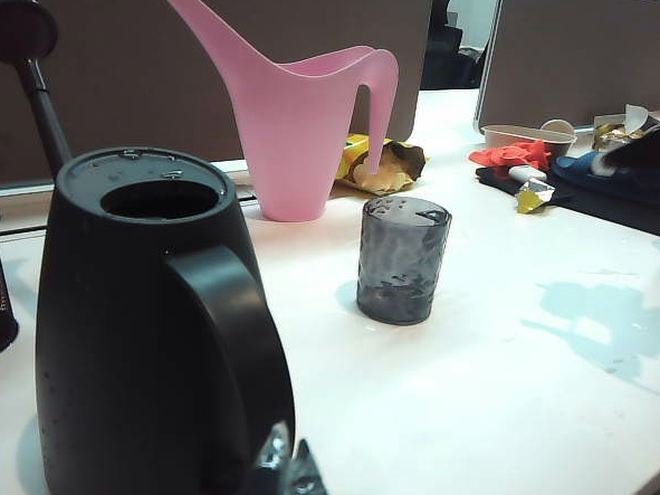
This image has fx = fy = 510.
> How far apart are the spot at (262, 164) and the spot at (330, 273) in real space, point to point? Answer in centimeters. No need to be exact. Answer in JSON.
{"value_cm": 18}
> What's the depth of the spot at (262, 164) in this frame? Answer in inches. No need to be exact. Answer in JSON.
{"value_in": 25}
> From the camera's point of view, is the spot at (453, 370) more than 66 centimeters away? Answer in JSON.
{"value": false}
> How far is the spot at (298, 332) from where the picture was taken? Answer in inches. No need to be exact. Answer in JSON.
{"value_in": 17}
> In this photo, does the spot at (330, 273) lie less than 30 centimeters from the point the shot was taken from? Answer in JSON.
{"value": false}
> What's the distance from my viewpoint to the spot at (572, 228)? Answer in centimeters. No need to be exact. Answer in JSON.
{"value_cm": 71}
